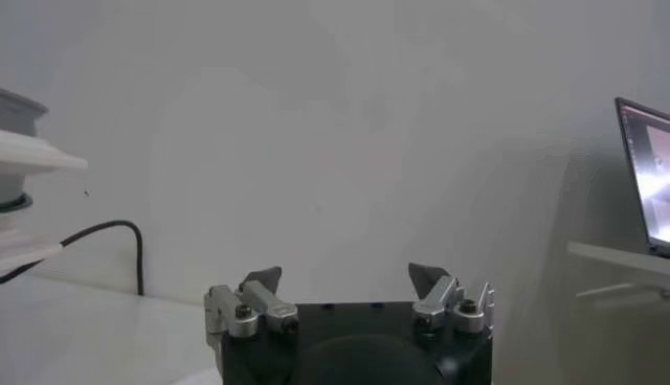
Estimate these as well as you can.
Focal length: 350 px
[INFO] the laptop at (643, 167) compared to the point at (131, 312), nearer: point at (131, 312)
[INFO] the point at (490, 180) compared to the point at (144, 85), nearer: point at (144, 85)
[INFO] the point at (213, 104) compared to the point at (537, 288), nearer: point at (213, 104)
